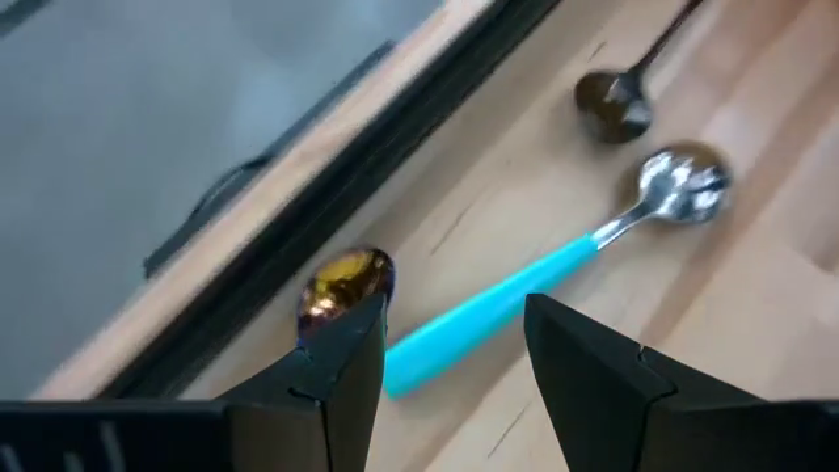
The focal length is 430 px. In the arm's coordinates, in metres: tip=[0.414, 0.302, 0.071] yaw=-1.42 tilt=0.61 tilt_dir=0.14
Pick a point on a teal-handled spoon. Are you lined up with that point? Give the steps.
Teal-handled spoon: at (686, 176)
Where the gripper would land if lowered vertically: (448, 326)
Gap right in the picture ~ 0.107 m
Gap up in the picture ~ 0.065 m
Picture right, in the arm's axes = (cos(yaw), sin(yaw)) = (cos(-1.42), sin(-1.42)) = (0.150, -0.989)
Picture up, in the arm's axes = (-sin(yaw), cos(yaw)) = (0.989, 0.150)
Move = gap right * picture right + gap up * picture up = 0.107 * (0.150, -0.989) + 0.065 * (0.989, 0.150) = (0.080, -0.096) m
Target = tip + move = (0.414, 0.302) + (0.080, -0.096) = (0.494, 0.206) m
Distance to move = sqrt(0.080**2 + (-0.096)**2) = 0.125 m
Lined up (within 0.02 m)? 0.125 >= 0.02, so no
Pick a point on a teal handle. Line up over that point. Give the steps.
Teal handle: at (441, 342)
Where the gripper would land if lowered vertically: (448, 326)
Gap right in the picture ~ -0.003 m
Gap up in the picture ~ -0.006 m
Picture right, in the arm's axes = (cos(yaw), sin(yaw)) = (cos(-1.42), sin(-1.42)) = (0.150, -0.989)
Picture up, in the arm's axes = (-sin(yaw), cos(yaw)) = (0.989, 0.150)
Move = gap right * picture right + gap up * picture up = -0.003 * (0.150, -0.989) + (-0.006) * (0.989, 0.150) = (-0.006, 0.002) m
Target = tip + move = (0.414, 0.302) + (-0.006, 0.002) = (0.408, 0.304) m
Distance to move = sqrt((-0.006)**2 + 0.002**2) = 0.006 m
Lined up already (within 0.02 m)? 0.006 < 0.02, so yes
